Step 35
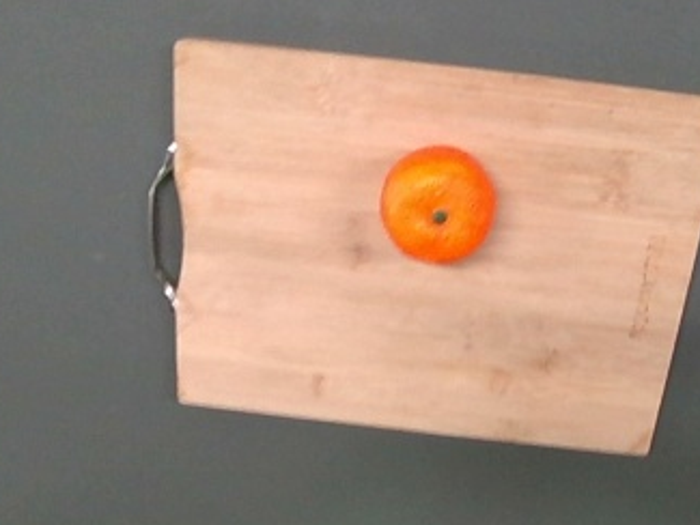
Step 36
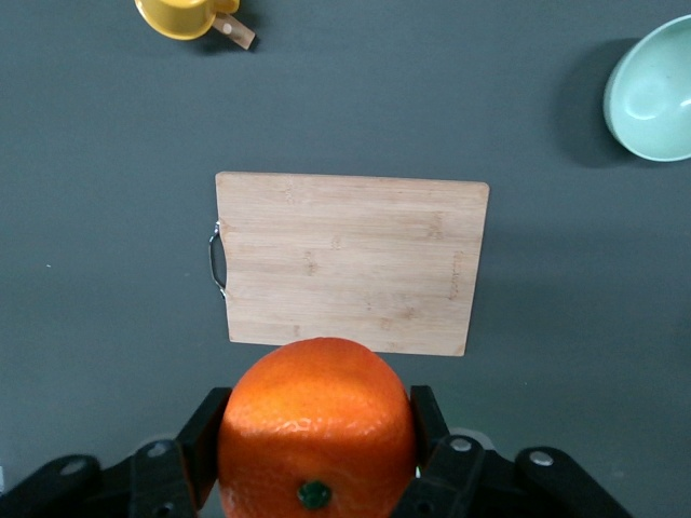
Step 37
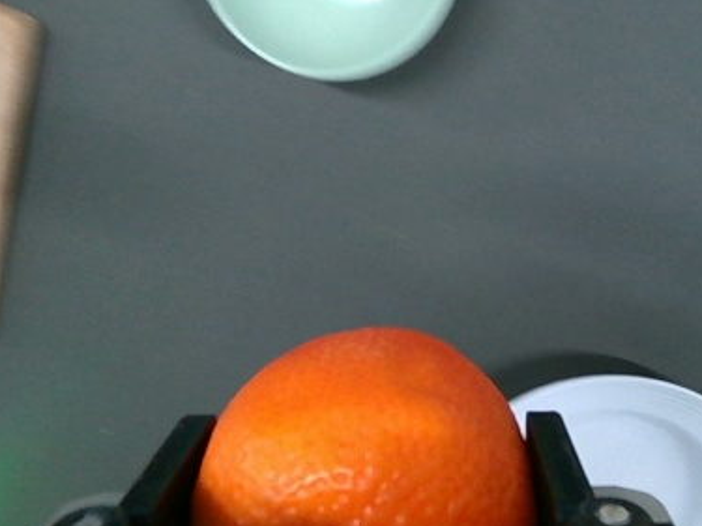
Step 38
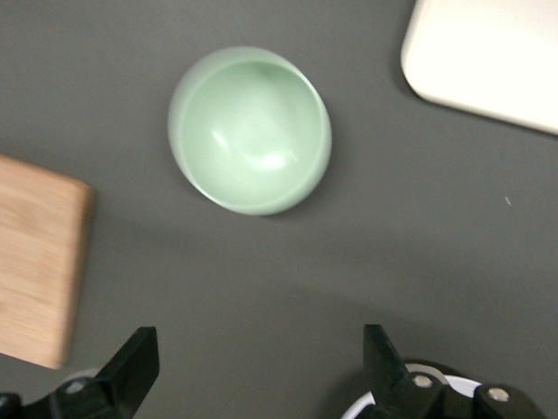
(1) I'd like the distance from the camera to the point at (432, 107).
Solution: About 337 mm.
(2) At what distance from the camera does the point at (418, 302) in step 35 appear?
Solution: It's about 543 mm away.
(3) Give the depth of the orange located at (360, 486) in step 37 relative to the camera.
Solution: About 125 mm from the camera.
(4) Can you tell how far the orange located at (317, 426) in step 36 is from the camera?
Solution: It's about 120 mm away.
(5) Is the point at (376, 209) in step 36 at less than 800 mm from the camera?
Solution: Yes.
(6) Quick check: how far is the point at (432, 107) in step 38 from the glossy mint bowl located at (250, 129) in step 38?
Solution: It's about 178 mm.
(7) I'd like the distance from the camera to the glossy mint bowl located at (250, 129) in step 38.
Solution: It's about 352 mm away.
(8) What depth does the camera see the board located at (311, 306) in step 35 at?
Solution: 555 mm.
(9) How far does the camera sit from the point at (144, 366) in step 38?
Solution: It's about 137 mm away.
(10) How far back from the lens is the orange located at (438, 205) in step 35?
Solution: Its depth is about 468 mm.
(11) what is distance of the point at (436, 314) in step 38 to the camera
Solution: About 383 mm from the camera.
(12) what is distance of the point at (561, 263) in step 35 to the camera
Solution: Depth: 524 mm.
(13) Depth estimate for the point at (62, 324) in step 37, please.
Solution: Close to 538 mm.
